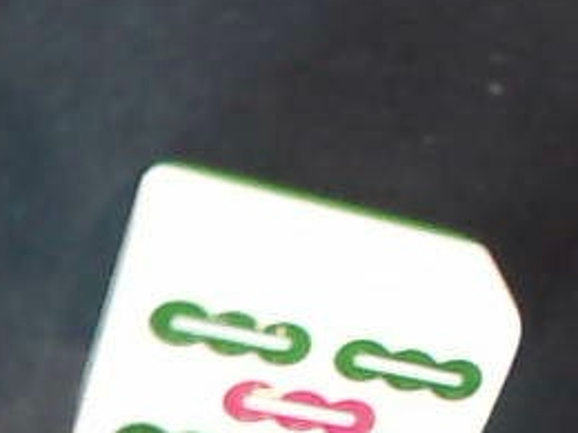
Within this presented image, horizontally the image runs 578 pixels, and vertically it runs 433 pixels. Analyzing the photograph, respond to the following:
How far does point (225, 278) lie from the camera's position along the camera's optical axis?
11.0 centimetres

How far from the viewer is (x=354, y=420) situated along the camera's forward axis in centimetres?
11.8

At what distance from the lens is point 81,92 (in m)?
0.121

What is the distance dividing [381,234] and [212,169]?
0.023 meters

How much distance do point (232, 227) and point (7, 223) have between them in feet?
0.116

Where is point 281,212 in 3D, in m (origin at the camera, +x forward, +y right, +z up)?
(0.118, -0.001, 0.001)

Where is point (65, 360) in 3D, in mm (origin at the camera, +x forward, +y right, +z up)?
(138, -29, -19)

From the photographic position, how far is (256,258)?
0.109 metres

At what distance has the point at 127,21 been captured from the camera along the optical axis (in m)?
0.118

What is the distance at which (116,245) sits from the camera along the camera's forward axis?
0.131 metres

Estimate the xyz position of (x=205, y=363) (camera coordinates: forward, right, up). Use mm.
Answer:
(114, -9, -16)

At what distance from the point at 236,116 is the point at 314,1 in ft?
0.057

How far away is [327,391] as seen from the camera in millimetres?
117

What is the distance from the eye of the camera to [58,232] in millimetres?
129

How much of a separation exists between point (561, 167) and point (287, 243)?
43 millimetres

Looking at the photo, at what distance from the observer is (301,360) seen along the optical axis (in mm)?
115

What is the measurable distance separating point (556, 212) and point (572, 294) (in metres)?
0.013

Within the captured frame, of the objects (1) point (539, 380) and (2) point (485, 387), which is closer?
(2) point (485, 387)

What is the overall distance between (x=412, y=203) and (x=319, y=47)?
0.081 feet

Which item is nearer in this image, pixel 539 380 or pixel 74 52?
pixel 74 52
